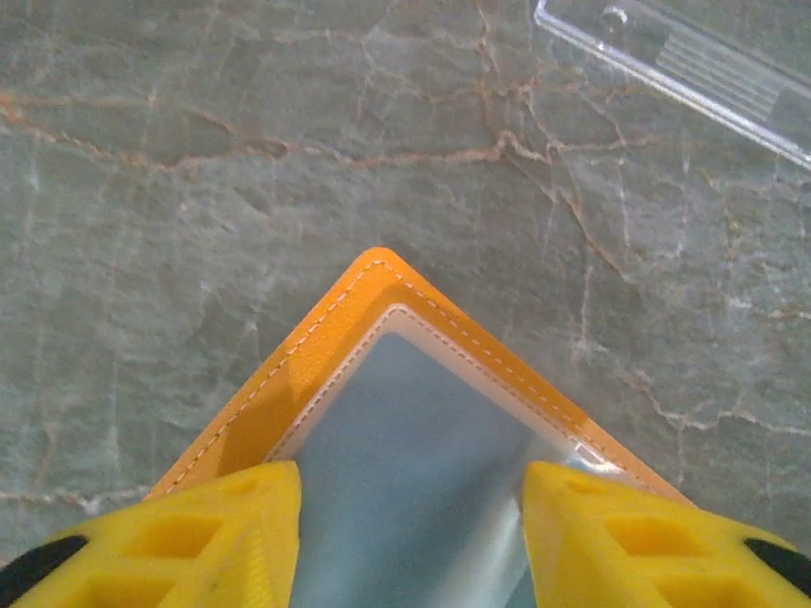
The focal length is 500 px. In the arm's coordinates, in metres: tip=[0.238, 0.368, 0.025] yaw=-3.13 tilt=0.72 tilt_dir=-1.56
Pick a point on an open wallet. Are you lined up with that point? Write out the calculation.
Open wallet: at (418, 418)
Where the gripper would land, going straight down: (412, 481)
Gap right in the image ≈ 0.002 m
Gap up in the image ≈ 0.012 m
Image right, in the arm's axes = (cos(yaw), sin(yaw)) = (cos(-3.13), sin(-3.13)) = (-1.000, -0.012)
Image up, in the arm's axes = (-sin(yaw), cos(yaw)) = (0.012, -1.000)
Move = gap right · image right + gap up · image up = 0.002 · (-1.000, -0.012) + 0.012 · (0.012, -1.000) = (-0.002, -0.012) m
New position = tip + move = (0.238, 0.368) + (-0.002, -0.012) = (0.236, 0.356) m
Distance to move = √((-0.002)² + (-0.012)²) = 0.012 m
Lined up (within 0.02 m)? 0.012 < 0.02, so yes
